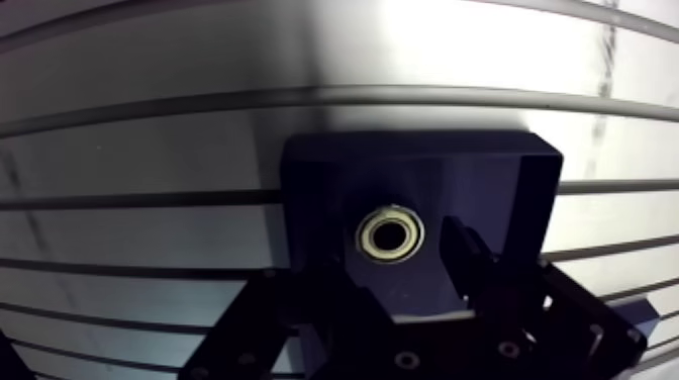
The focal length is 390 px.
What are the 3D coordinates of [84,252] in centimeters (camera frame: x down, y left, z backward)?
(3.7, 15.2, -21.0)

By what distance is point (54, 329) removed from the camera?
0.820 ft

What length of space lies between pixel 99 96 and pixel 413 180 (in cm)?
16.0

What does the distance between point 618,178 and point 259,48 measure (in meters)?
0.22

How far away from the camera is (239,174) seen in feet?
0.61

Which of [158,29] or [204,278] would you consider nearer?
[158,29]

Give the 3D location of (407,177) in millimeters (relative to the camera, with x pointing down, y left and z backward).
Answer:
(-8, -39, -181)

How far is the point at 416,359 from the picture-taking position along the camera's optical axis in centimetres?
8.1

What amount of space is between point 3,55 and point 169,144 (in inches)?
4.65

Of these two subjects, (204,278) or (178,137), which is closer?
(178,137)

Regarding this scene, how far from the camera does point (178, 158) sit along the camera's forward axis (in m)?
0.18

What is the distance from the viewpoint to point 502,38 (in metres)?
0.15

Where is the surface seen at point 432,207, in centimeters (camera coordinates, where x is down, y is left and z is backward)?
(0.7, -5.4, -18.9)

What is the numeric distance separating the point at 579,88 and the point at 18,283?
1.297ft

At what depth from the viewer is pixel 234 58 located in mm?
159

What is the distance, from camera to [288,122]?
6.86 inches

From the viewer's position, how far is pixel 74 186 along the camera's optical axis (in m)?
0.19

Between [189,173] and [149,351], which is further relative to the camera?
[149,351]

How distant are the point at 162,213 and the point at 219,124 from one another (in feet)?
0.20

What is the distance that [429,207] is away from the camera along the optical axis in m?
0.19

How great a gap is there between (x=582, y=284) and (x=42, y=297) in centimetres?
40.0
